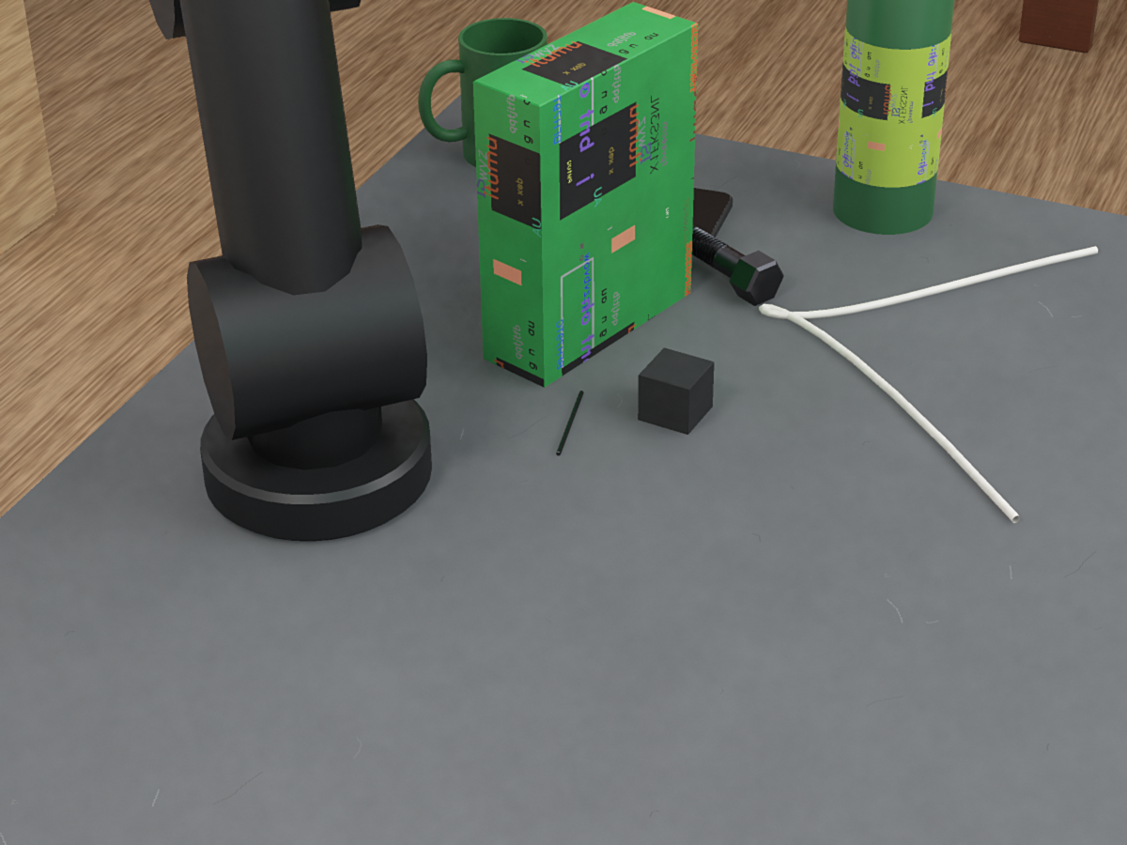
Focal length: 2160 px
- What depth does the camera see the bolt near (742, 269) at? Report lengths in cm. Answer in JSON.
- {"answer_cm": 152}
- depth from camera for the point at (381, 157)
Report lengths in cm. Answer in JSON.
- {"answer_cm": 352}
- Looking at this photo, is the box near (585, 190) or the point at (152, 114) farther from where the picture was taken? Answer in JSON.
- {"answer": "point at (152, 114)"}
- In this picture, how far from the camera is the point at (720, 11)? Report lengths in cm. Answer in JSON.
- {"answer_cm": 398}
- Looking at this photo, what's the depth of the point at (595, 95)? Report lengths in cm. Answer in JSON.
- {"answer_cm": 137}
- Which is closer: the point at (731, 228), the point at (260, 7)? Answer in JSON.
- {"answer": "point at (260, 7)"}
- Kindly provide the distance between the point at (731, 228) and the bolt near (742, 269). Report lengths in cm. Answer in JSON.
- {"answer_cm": 11}
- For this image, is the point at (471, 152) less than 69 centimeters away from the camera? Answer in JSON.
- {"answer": false}
